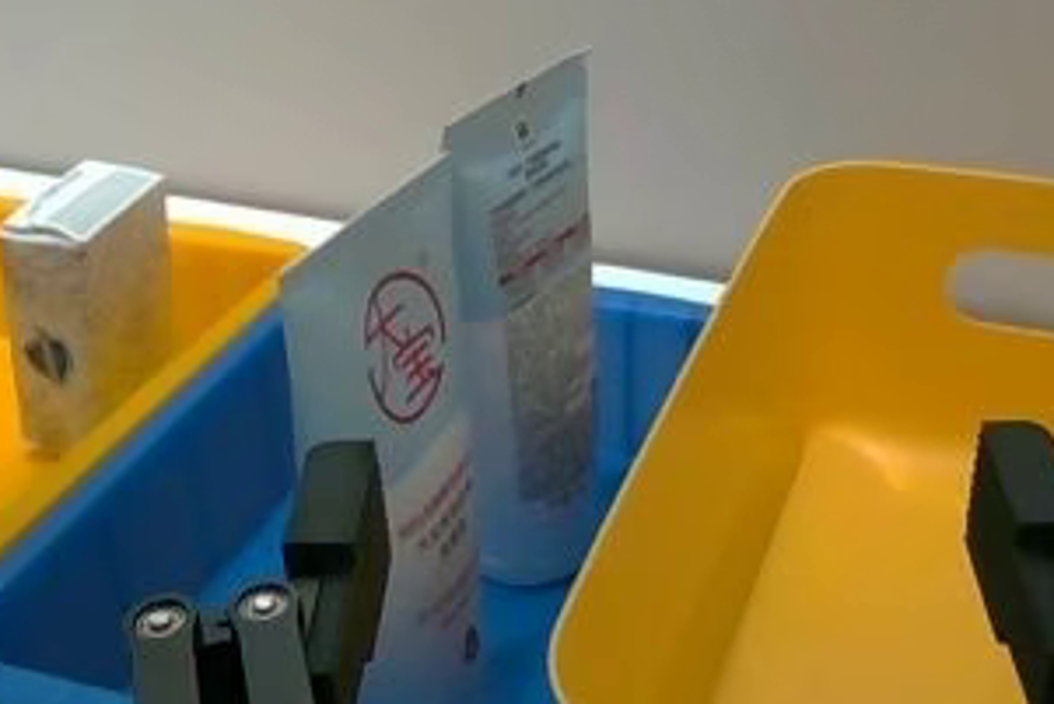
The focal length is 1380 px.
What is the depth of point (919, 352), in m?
0.48
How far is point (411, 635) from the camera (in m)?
0.34
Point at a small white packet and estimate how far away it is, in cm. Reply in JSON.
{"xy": [85, 243], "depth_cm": 44.3}
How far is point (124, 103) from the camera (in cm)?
72.5
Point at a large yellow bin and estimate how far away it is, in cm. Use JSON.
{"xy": [772, 600], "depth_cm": 43.9}
